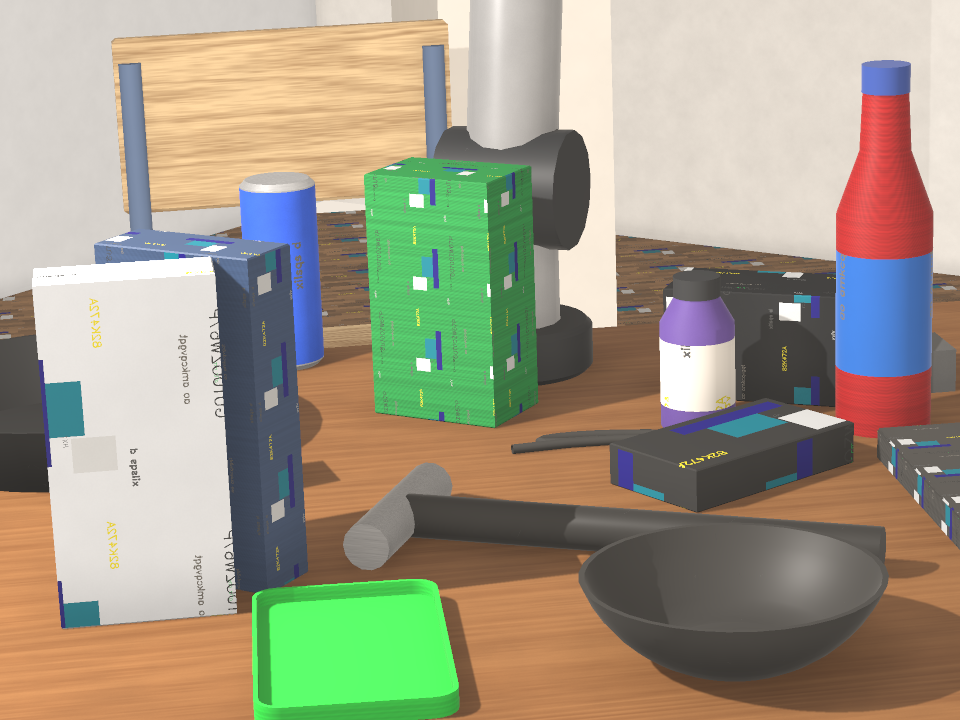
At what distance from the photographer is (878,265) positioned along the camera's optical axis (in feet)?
5.04

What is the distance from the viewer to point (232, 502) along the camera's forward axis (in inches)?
52.52

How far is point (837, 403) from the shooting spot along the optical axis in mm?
1586

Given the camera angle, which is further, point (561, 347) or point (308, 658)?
point (561, 347)

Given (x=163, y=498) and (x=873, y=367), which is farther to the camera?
(x=873, y=367)

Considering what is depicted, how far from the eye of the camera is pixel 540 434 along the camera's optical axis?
5.244 feet

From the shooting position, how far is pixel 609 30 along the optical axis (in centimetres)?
335.6

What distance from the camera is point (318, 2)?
6099mm

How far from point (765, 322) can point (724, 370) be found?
6.8 cm

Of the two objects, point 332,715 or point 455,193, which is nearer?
point 332,715

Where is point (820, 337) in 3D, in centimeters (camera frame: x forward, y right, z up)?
(162.3, 22.1, 1.5)

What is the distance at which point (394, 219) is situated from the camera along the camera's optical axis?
1.61 metres

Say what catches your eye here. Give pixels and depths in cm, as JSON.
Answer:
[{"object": "bowl", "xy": [733, 596], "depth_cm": 128.3}, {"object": "box", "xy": [731, 454], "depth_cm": 146.1}]

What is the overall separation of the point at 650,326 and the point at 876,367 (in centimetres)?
31.7

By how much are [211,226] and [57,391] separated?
466.1cm

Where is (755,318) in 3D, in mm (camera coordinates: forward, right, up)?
(1635, 180, 27)

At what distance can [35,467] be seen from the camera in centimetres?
150.5

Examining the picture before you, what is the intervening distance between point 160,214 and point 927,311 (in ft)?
14.18
